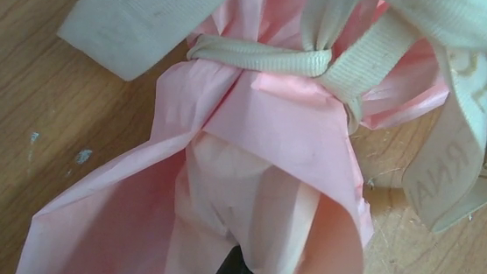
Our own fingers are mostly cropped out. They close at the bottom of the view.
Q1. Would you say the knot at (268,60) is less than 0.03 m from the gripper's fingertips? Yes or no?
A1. No.

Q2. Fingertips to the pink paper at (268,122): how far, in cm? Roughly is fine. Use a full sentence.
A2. The distance from the fingertips to the pink paper at (268,122) is 5 cm.

